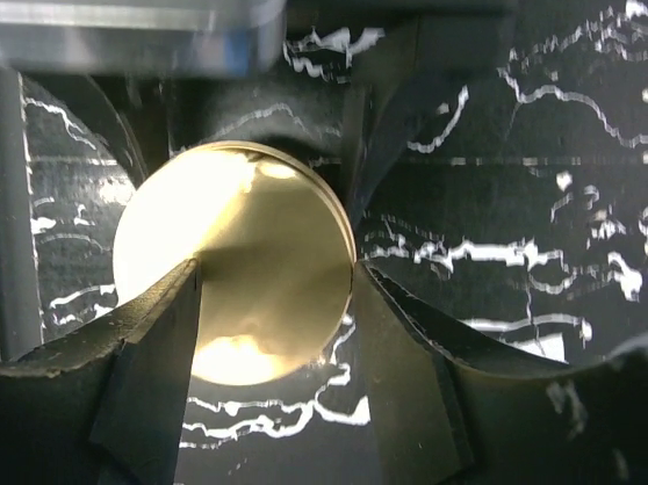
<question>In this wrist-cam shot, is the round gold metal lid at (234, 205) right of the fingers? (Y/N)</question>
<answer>N.</answer>
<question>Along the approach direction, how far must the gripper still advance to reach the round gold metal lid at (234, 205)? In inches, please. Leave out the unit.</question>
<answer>0.7</answer>
